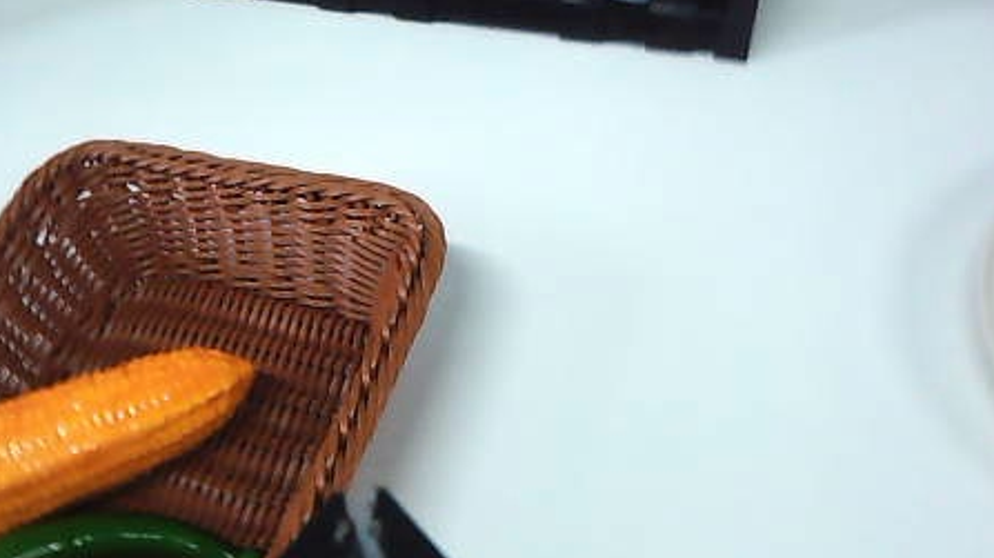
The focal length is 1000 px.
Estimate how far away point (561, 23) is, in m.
0.548
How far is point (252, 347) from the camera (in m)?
0.436
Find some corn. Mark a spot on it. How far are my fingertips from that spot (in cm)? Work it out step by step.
Where the fingertips would meet: pixel (359, 519), depth ≈ 13.4 cm
Corn: pixel (14, 461), depth ≈ 36.0 cm
Forward = object depth − fingertip depth = 36.0 − 13.4 = 22.6 cm
Right of the fingertips ≈ -12.4 cm
Down from the fingertips ≈ 2.3 cm
Distance = √(forward² + right² + down²) = √(22.6² + (-12.4)² + 2.3²) = 25.9 cm
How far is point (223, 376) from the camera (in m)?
0.385
